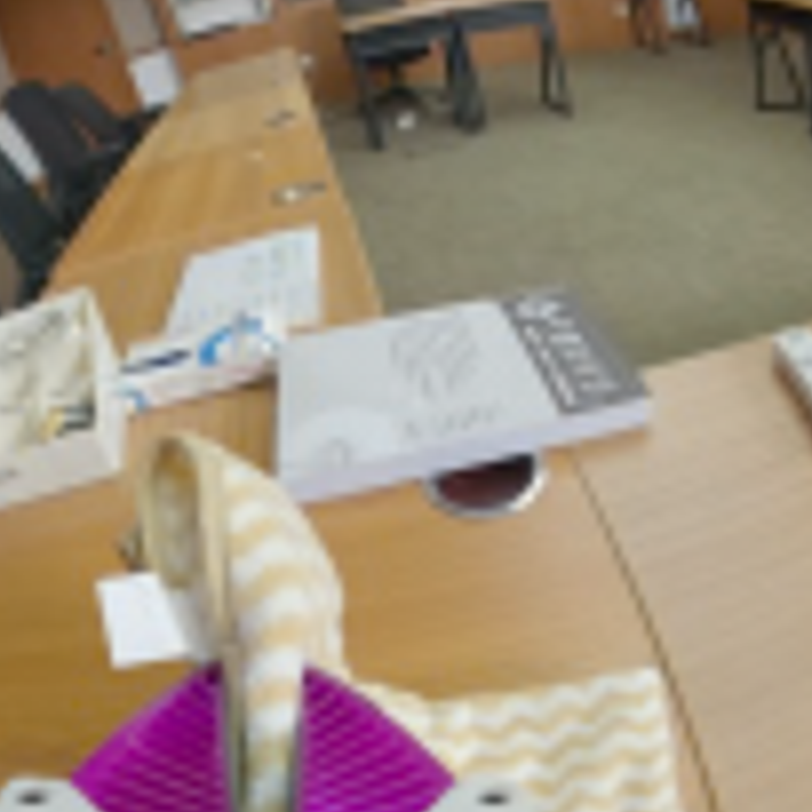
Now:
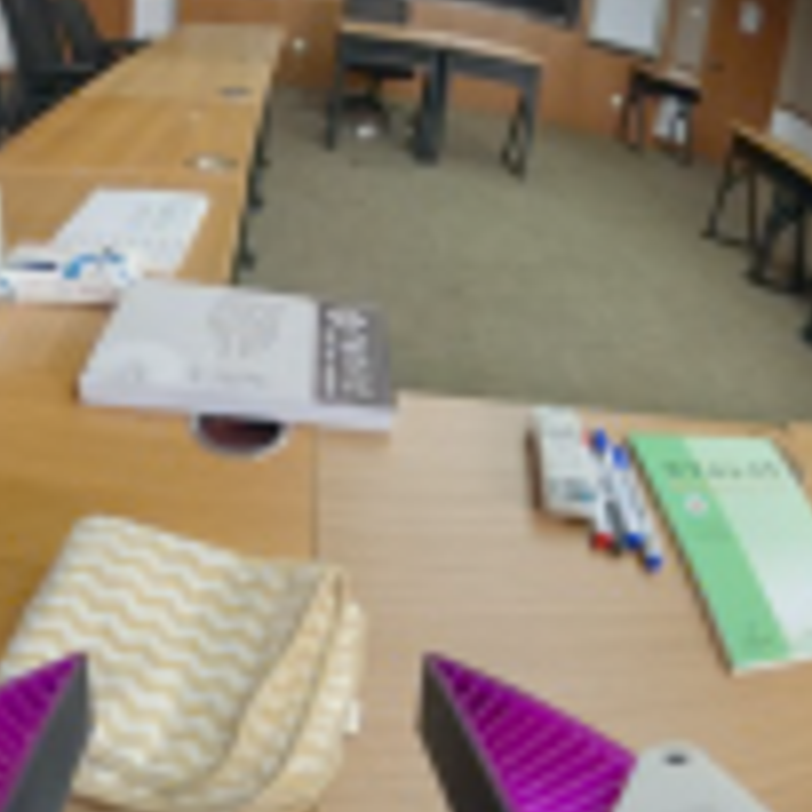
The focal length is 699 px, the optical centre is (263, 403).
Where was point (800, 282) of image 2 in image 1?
out of view
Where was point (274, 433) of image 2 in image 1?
[527, 470]
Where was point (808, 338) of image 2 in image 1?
out of view
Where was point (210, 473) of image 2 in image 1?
[476, 545]
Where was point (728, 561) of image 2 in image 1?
out of view
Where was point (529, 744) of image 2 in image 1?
on the gripper
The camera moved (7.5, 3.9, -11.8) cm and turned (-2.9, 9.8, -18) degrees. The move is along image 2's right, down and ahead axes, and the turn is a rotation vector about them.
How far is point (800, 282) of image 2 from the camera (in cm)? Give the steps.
In image 1: out of view, so can't triangulate
Estimated depth ≈ 309.0 cm
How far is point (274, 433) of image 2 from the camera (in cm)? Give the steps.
In image 1: (527, 470)
Lens distortion: too large to triangulate
Estimated depth ≈ 60.3 cm
